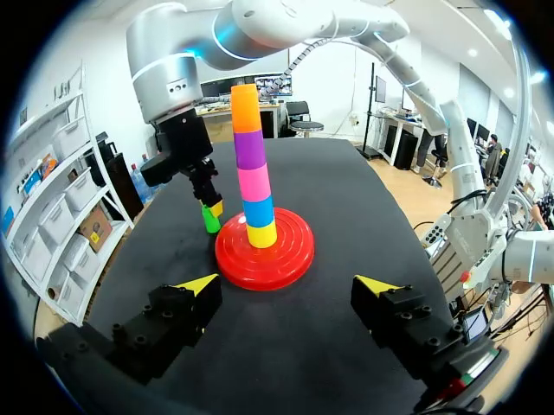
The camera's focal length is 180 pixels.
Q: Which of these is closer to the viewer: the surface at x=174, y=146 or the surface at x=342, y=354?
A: the surface at x=342, y=354
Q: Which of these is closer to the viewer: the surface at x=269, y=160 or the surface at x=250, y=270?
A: the surface at x=250, y=270
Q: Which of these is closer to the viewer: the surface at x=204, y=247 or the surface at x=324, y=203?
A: the surface at x=204, y=247
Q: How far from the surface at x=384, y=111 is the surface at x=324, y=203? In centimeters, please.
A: 226.3 cm
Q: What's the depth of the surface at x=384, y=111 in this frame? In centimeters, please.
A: 184.7 cm
